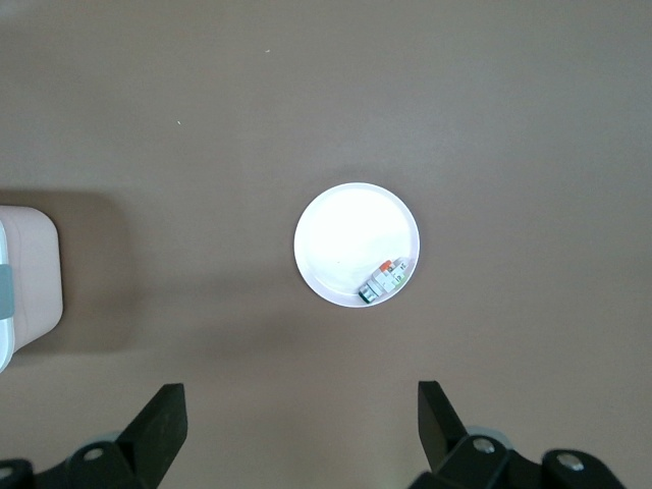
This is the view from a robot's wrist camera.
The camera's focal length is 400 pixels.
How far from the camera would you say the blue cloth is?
I can't find the blue cloth in this picture.
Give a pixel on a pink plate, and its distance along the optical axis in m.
(357, 242), 0.593 metres
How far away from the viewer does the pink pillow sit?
No pink pillow in view, so I can't say.
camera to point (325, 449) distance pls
0.635 metres
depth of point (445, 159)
0.581 metres
